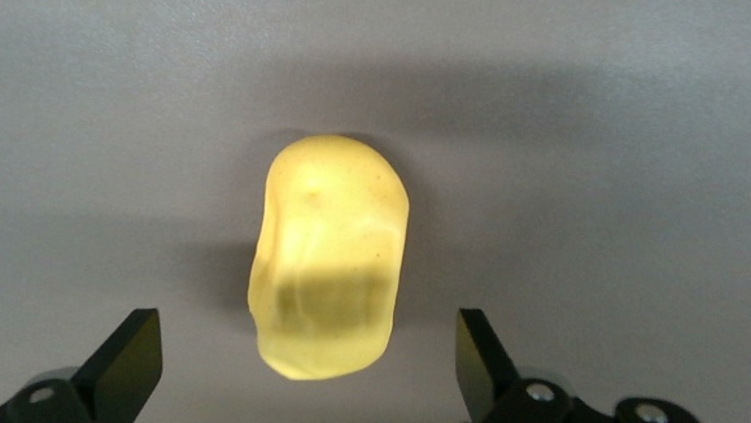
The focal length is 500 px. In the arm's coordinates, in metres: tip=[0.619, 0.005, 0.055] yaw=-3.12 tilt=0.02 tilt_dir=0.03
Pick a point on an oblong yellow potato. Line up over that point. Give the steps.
Oblong yellow potato: pixel (332, 236)
Where the gripper would land: (311, 331)
Error right in the image ≈ 0.008 m
Error up in the image ≈ 0.035 m
Image right, in the arm's axes = (cos(yaw), sin(yaw)) = (cos(-3.12), sin(-3.12)) = (-1.000, -0.022)
Image up, in the arm's axes = (-sin(yaw), cos(yaw)) = (0.022, -1.000)
Move = error right × image right + error up × image up = 0.008 × (-1.000, -0.022) + 0.035 × (0.022, -1.000) = (-0.007, -0.035) m
Goal = tip + move = (0.619, 0.005) + (-0.007, -0.035) = (0.612, -0.030) m
Length of the move = √((-0.007)² + (-0.035)²) = 0.036 m
Lined up before the move (within 0.02 m)? 0.036 ≥ 0.02, so no
